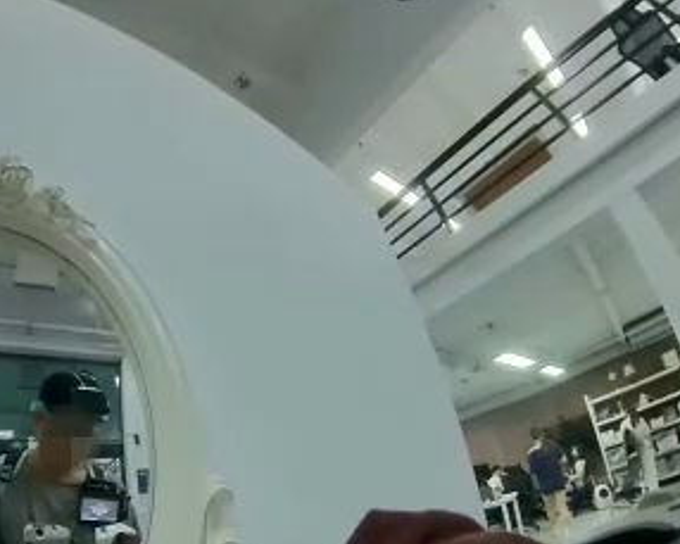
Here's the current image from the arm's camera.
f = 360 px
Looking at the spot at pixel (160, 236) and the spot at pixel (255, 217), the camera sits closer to the spot at pixel (160, 236).
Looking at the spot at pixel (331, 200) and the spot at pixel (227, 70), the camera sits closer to the spot at pixel (331, 200).
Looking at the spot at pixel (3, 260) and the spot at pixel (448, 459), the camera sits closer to the spot at pixel (3, 260).
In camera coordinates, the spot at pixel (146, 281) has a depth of 0.463 meters.
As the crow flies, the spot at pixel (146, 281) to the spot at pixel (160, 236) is 0.102 meters.
